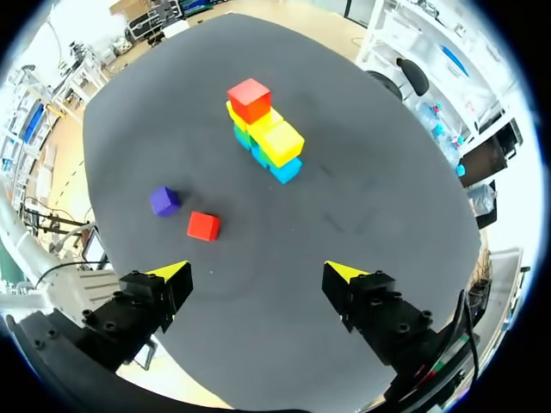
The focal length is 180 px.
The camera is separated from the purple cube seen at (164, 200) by 8.5 inches.
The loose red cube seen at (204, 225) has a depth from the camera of 8.2 inches.
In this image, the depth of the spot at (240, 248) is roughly 9.1 inches.
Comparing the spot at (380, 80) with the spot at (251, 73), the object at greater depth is the spot at (380, 80).
